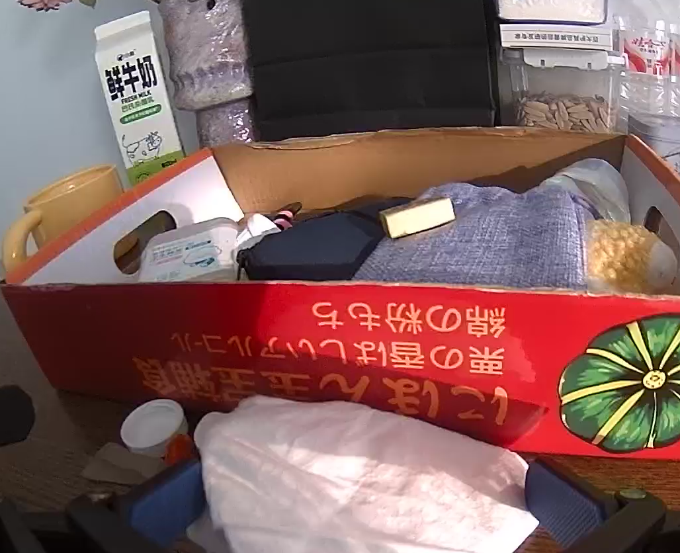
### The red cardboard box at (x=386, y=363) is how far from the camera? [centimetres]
Around 16 cm.

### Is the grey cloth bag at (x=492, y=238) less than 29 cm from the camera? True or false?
True.

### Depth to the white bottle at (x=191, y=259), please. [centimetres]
Around 25 cm.

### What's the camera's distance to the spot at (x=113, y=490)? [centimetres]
Around 17 cm.

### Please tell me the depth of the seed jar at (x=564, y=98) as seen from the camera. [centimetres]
Around 40 cm.

